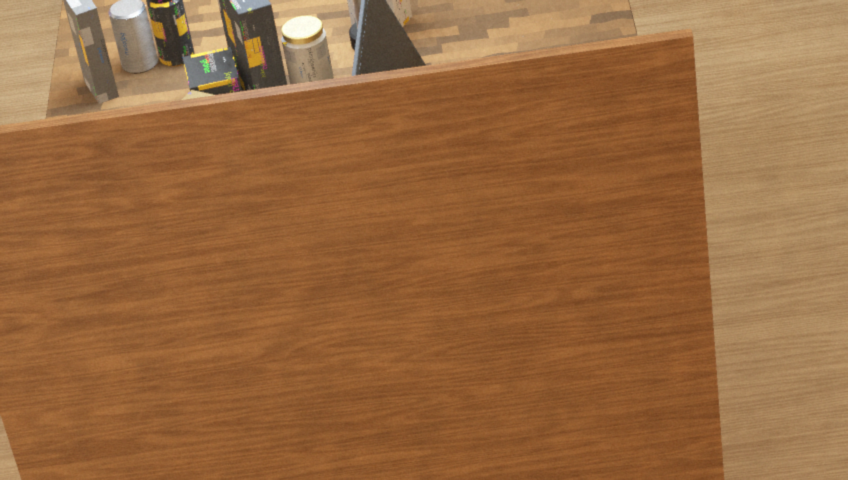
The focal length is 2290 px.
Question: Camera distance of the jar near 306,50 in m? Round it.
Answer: 3.9 metres

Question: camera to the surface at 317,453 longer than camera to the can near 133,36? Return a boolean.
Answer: False

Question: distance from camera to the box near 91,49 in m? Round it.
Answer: 4.0 metres

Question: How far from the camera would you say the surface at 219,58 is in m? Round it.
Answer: 4.0 metres

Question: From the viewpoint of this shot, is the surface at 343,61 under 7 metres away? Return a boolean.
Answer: True

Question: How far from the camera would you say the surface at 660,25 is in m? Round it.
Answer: 5.3 metres

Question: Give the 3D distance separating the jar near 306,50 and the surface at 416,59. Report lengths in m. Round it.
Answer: 0.2 metres

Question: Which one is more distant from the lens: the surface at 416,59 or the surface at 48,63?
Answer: The surface at 48,63

